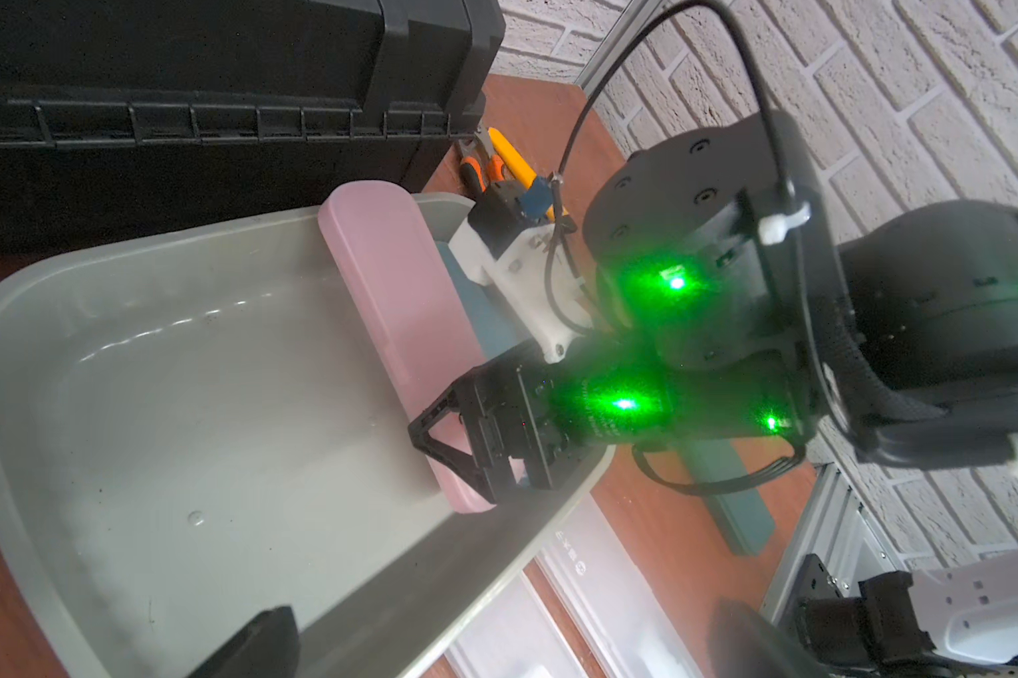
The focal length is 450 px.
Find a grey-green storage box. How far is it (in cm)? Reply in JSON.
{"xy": [52, 371], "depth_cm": 23.0}
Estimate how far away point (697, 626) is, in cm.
42.0
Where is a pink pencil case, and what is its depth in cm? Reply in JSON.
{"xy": [389, 288], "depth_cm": 29.4}
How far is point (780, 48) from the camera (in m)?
0.604
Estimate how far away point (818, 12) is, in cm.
56.8
